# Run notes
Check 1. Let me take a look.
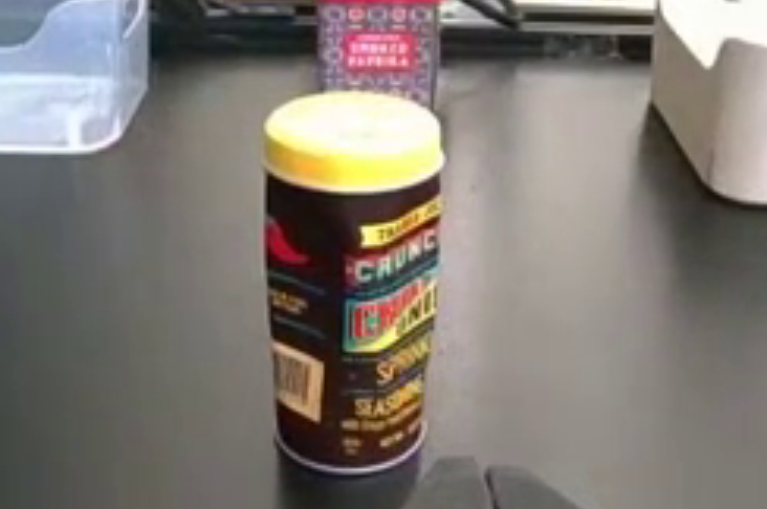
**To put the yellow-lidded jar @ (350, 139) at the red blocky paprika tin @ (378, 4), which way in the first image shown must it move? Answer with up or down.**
Up.

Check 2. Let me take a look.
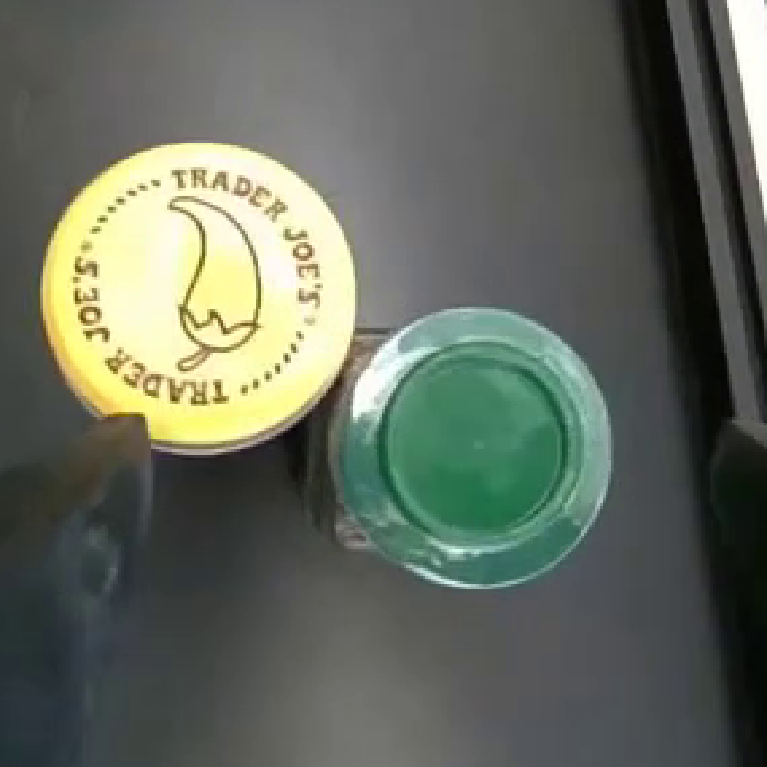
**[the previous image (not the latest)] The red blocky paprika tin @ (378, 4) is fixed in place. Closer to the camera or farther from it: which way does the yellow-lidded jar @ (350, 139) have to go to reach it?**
Farther.

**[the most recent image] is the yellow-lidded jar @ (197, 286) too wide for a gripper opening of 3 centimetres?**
Yes.

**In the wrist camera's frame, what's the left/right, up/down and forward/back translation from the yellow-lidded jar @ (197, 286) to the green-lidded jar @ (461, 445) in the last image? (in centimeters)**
Right 3.9 centimetres, down 2.3 centimetres, back 0.9 centimetres.

